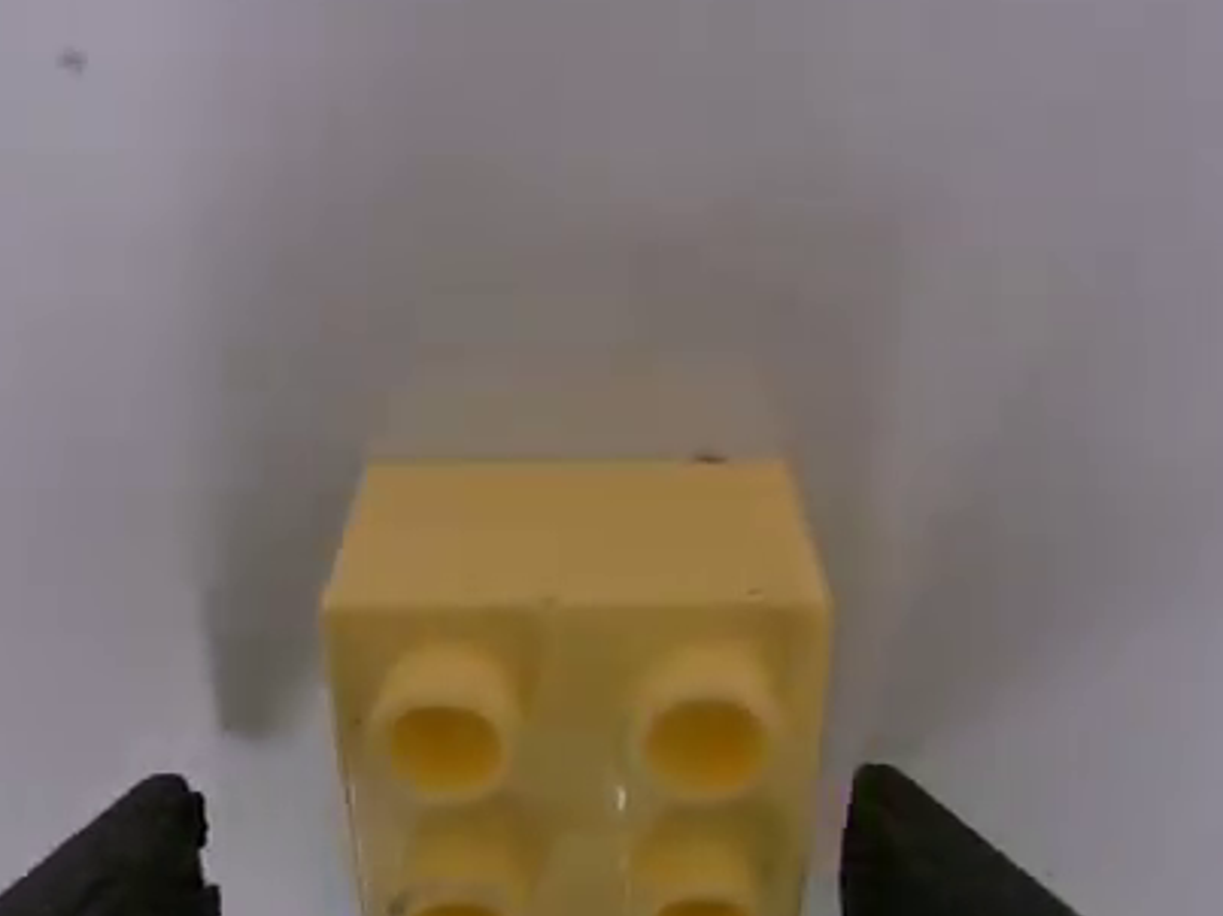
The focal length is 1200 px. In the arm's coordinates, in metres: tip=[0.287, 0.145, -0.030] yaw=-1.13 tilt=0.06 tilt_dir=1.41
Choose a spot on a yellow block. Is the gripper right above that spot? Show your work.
Yellow block: pixel (575, 729)
Going straight down, the gripper lands at: (525, 841)
Error right in the image: about 0.004 m
Error up in the image: about 0.020 m
Image right, in the arm's axes = (cos(yaw), sin(yaw)) = (cos(-1.13), sin(-1.13)) = (0.427, -0.904)
Image up, in the arm's axes = (-sin(yaw), cos(yaw)) = (0.904, 0.427)
Move = error right * image right + error up * image up = 0.004 * (0.427, -0.904) + 0.020 * (0.904, 0.427) = (0.020, 0.005) m
Goal = tip + move = (0.287, 0.145) + (0.020, 0.005) = (0.307, 0.150) m
Distance to move = sqrt(0.020^2 + 0.005^2) = 0.021 m
Lined up (within 0.02 m)? 0.021 >= 0.02, so no
